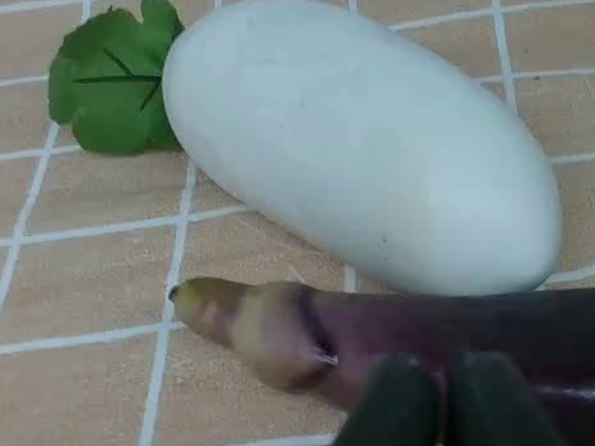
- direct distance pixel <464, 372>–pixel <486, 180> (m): 0.153
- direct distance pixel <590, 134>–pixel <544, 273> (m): 0.071
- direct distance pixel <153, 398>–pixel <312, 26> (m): 0.101
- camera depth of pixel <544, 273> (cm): 26.4
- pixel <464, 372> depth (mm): 110
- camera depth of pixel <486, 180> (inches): 10.2
